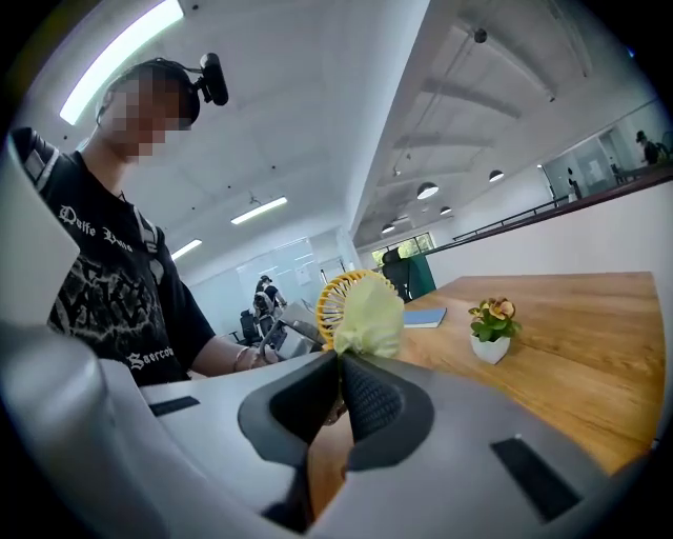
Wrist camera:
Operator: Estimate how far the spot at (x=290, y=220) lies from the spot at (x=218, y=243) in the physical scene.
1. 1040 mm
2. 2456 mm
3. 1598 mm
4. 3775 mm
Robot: 2.
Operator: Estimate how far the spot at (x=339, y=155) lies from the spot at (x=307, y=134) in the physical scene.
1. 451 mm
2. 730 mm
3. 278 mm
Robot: 2.
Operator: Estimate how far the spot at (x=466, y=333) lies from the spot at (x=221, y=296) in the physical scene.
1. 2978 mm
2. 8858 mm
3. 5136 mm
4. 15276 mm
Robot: 3.
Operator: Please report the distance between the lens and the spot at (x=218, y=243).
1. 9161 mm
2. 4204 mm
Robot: 2.
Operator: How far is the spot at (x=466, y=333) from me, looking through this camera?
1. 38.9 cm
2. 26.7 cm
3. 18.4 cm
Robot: 1.
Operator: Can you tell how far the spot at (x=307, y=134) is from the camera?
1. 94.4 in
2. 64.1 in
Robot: 1.
